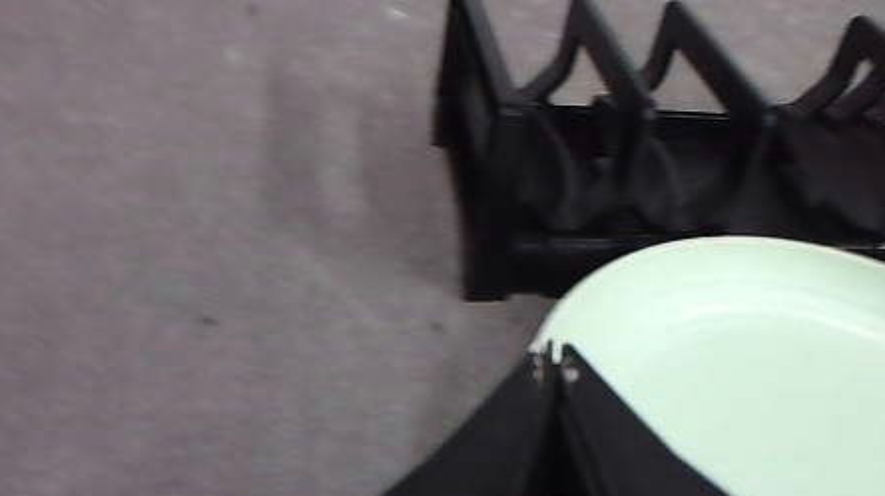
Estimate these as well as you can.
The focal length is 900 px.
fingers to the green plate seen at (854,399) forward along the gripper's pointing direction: 154 mm
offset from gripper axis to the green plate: 104 mm right / 105 mm down
